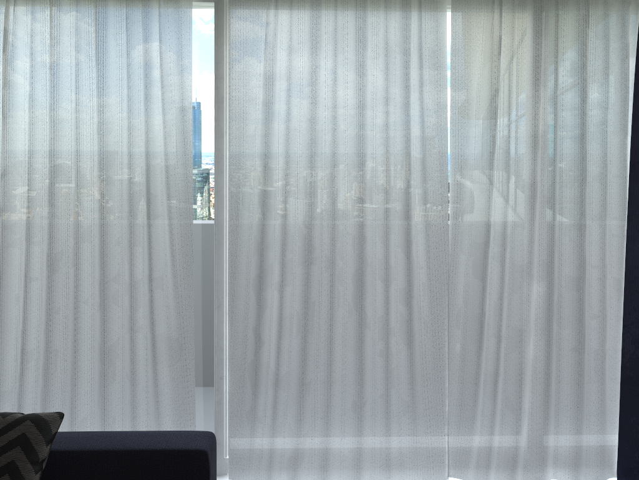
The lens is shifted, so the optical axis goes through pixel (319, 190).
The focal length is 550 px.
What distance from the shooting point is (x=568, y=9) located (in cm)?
281

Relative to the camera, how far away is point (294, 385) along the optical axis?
280 cm

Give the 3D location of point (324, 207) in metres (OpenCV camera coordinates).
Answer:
(0.02, 0.08, 2.80)

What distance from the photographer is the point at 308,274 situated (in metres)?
2.74

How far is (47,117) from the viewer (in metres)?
2.81

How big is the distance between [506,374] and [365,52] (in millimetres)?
1795

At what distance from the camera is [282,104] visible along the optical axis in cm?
278

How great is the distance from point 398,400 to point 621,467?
1.23 meters

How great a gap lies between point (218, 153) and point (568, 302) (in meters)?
1.96

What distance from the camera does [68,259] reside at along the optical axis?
2814 mm

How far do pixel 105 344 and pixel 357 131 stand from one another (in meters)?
1.65

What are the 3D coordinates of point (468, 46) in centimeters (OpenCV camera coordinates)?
(75, -72, 277)

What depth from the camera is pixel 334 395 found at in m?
2.79

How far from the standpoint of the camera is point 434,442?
9.24ft

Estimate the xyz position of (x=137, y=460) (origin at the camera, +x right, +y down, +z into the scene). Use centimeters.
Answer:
(-72, 106, 217)

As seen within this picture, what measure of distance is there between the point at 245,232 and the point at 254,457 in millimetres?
1137

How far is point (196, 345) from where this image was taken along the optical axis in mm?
2926

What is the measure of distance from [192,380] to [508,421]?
5.36 ft
